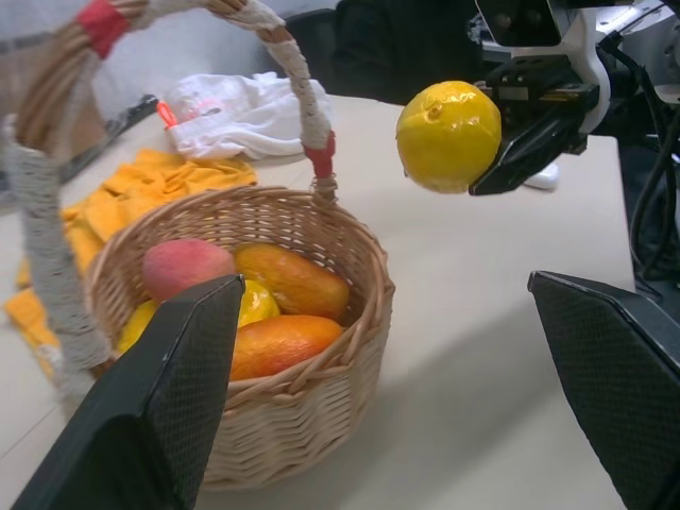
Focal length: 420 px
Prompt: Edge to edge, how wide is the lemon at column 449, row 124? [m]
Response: 0.053 metres

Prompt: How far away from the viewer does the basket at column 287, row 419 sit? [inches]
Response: It's about 8.7 inches away.

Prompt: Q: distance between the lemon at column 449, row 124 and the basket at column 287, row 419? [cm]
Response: The distance is about 17.1 centimetres.

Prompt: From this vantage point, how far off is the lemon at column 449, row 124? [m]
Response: Close to 0.198 metres.

